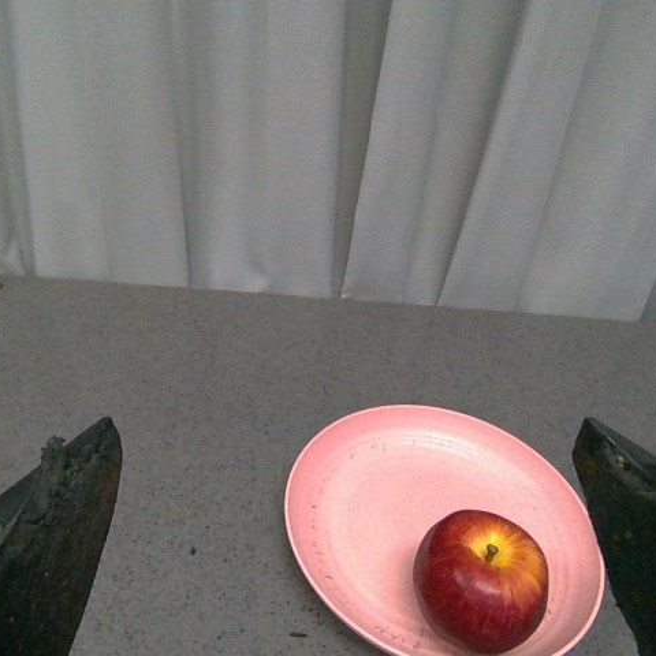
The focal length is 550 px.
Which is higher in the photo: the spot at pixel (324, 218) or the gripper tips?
The spot at pixel (324, 218).

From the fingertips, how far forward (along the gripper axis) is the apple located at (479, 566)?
123 millimetres.

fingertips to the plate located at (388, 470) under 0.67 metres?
Yes.

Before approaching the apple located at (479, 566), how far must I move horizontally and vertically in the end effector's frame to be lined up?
Right: 97 millimetres, down: 201 millimetres.

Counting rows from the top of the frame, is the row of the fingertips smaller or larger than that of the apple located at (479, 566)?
Smaller.

